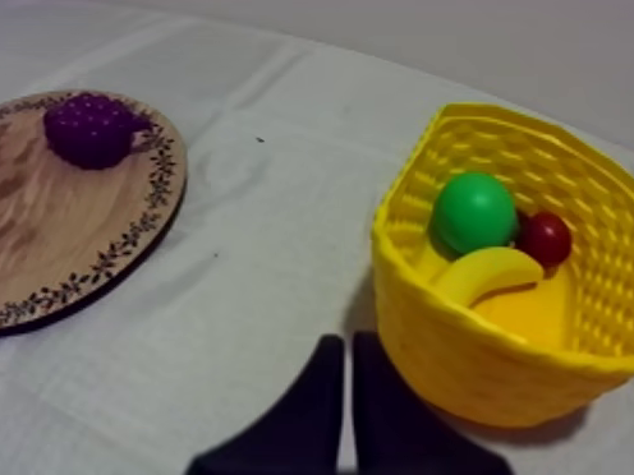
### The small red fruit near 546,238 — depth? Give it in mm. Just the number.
374

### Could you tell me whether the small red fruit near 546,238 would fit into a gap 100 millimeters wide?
yes

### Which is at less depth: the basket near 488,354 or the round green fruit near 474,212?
basket

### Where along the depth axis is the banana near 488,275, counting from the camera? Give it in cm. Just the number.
34.4

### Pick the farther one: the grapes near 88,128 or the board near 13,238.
grapes

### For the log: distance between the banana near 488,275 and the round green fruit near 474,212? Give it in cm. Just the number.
4.8

